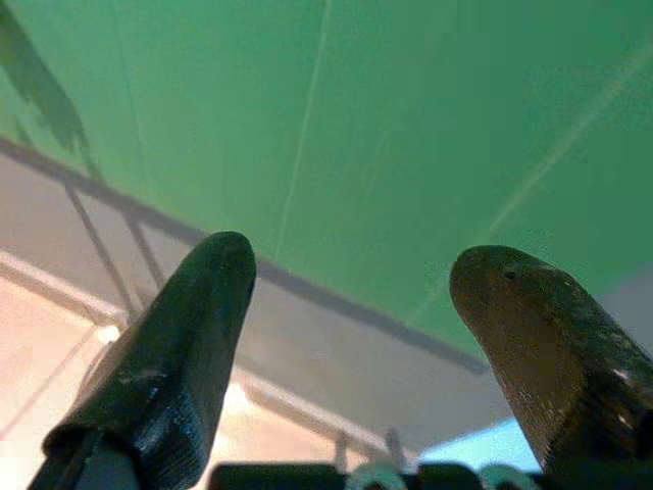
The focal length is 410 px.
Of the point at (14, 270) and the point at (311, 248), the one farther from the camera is the point at (14, 270).
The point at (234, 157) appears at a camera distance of 9.8 inches.
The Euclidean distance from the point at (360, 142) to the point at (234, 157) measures 3.3 inches.
